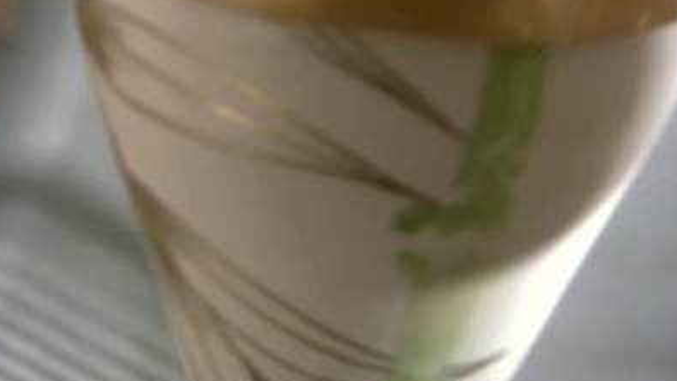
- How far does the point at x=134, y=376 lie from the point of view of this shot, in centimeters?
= 20.1
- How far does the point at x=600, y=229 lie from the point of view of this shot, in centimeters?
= 15.4
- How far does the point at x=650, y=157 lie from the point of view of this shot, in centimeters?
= 14.3
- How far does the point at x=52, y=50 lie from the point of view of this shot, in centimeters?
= 14.0
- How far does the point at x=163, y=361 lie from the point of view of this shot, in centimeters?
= 19.6
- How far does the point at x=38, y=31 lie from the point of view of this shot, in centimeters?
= 13.6
